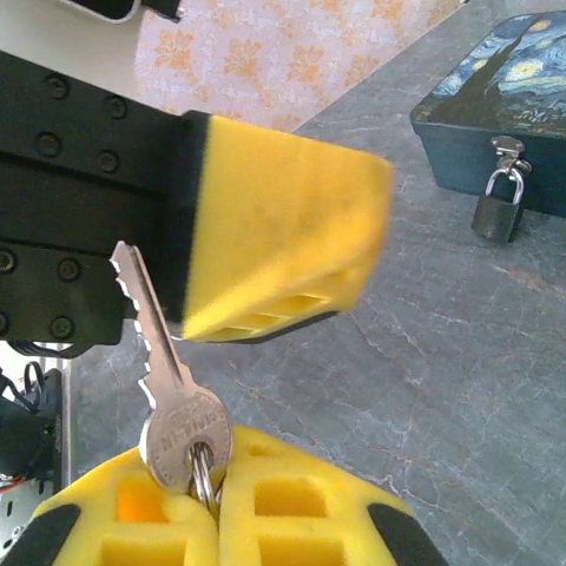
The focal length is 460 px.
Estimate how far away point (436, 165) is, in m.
0.383
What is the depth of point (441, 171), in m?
0.384
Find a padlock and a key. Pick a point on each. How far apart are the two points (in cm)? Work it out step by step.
Padlock: pixel (495, 217), depth: about 32.5 cm
Key: pixel (189, 415), depth: about 7.6 cm
Offset in the image plane: about 21.1 cm
Depth offset = 32.5 - 7.6 = 24.9 cm
Distance = sqrt(offset in the image plane^2 + depth offset^2) = sqrt(21.1^2 + 24.9^2) = 32.6 cm
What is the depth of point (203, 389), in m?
0.079
